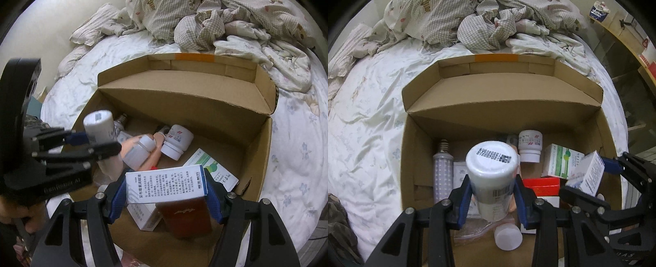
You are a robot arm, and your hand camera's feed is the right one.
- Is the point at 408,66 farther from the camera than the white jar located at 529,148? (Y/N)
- Y.
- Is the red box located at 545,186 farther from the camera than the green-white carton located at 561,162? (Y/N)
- N.
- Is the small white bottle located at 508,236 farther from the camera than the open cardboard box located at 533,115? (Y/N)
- N.
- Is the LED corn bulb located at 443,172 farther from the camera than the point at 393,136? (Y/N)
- N.
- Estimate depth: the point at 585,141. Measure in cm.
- Maybe 19.1 centimetres.
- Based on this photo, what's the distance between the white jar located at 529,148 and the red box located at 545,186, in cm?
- Approximately 5.9 centimetres.
